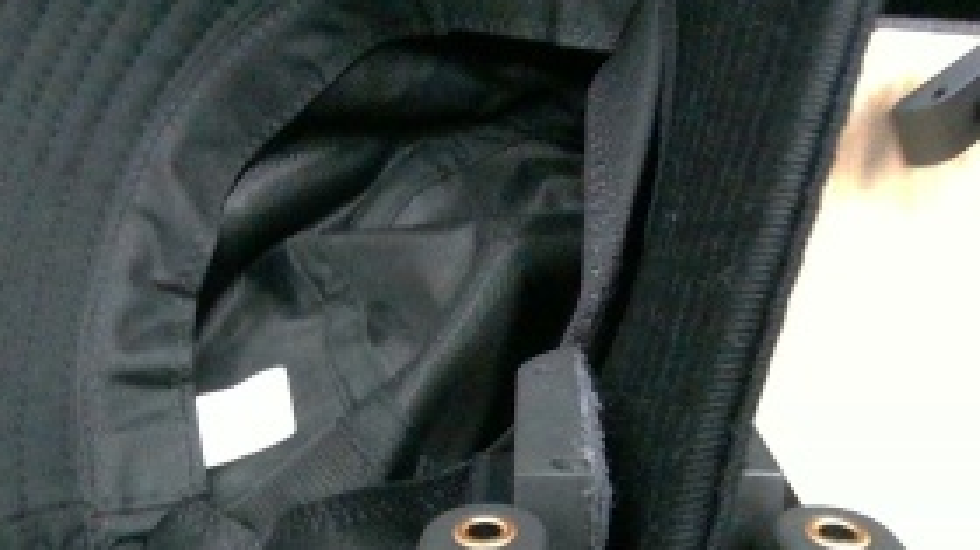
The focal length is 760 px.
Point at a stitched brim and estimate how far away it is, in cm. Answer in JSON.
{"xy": [705, 260], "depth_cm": 8.4}
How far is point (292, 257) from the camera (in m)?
0.25
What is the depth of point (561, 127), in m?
0.25
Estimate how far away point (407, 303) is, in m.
0.24
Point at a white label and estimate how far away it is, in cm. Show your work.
Location: (246, 418)
Opposite edges: (200, 434), (292, 399)
Apparent span = √((292 − 200)² + (434 − 399)²) = 98 px
True span ≈ 2.9 cm
Depth = focal length × true span ÷ apparent span = 760 × 2.9 ÷ 98 = 22.5 cm
